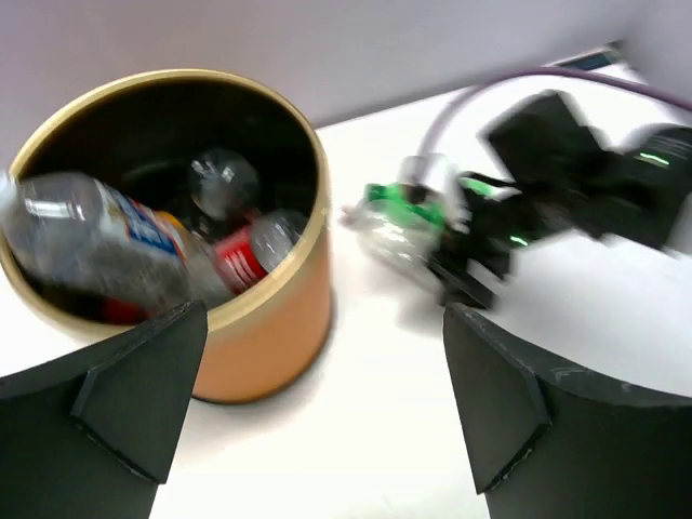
Next: depth of the surface at (x=451, y=42) minus depth of the surface at (x=633, y=347). (in centimeters) Tell me briefly.

The surface at (x=451, y=42) sits 10.5 cm further back.

Could you estimate how far the surface at (x=533, y=62) is from the camera? (in centimeters) Tell me briefly.

Its depth is about 71.7 cm.

Is the surface at (x=608, y=34) set back farther from the camera than the surface at (x=518, y=362)?

yes

